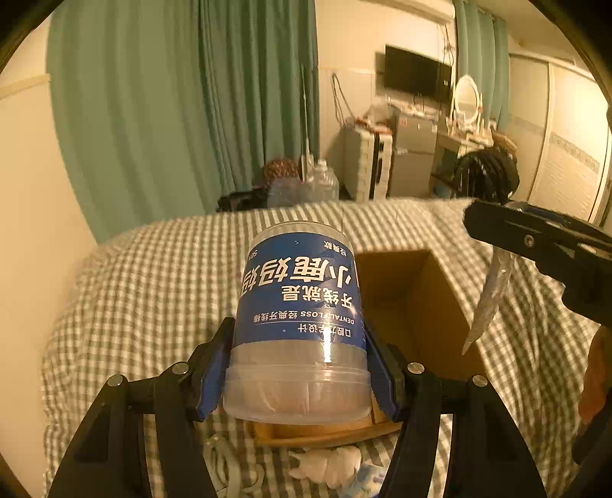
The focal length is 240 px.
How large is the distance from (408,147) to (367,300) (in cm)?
172.9

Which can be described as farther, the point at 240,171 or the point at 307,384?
the point at 240,171

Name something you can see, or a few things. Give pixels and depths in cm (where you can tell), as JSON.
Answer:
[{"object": "open cardboard box", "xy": [417, 307], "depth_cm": 30.3}, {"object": "foil pack", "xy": [490, 299]}, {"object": "clear plastic dental floss jar", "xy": [298, 322]}]

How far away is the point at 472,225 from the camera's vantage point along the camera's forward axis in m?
0.095

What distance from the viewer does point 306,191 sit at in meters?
1.530

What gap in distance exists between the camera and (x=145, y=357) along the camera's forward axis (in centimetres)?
25.7

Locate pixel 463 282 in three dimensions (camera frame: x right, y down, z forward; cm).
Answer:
(30.2, 3.8, 35.0)

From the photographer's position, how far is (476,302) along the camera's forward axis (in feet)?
1.041

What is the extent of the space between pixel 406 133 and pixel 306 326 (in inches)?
75.40

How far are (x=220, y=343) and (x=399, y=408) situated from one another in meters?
0.074

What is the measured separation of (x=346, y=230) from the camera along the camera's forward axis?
1.463 feet

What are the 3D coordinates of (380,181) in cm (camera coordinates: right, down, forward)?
(65.4, -63.1, 170.1)

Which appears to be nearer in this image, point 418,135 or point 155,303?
point 155,303

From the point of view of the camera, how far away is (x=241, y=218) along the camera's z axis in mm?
510

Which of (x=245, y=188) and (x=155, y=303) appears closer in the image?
(x=155, y=303)

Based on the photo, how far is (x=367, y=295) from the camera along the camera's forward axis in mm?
327

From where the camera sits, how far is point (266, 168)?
200.9cm

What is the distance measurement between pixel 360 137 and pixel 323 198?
1.818 ft
